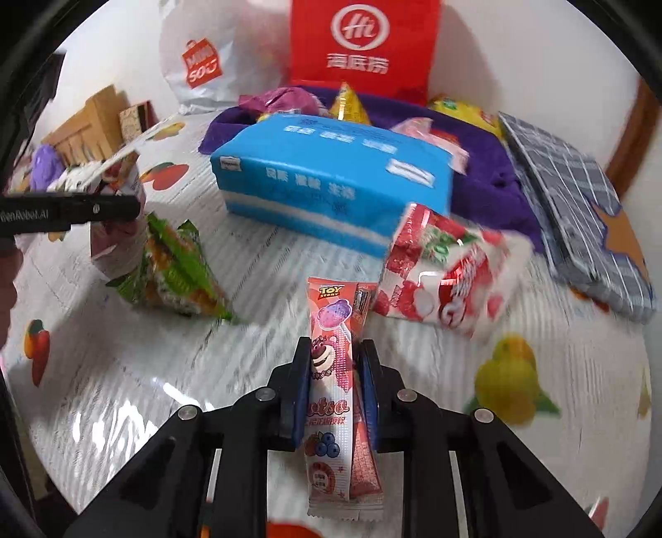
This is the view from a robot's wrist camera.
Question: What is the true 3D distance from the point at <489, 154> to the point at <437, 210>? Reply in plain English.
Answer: About 8.8 inches apart.

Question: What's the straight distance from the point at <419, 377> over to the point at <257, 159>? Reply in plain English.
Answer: roughly 6.0 inches

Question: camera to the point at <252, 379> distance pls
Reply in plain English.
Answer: Its depth is about 4.5 inches.

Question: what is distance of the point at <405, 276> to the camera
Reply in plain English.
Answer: Estimated at 4.8 inches.

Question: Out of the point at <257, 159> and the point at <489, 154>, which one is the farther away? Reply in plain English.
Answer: My answer is the point at <489, 154>.

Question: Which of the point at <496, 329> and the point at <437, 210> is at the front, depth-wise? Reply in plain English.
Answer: That's the point at <437, 210>.

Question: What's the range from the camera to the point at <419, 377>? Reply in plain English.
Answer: Depth: 4.8 inches.

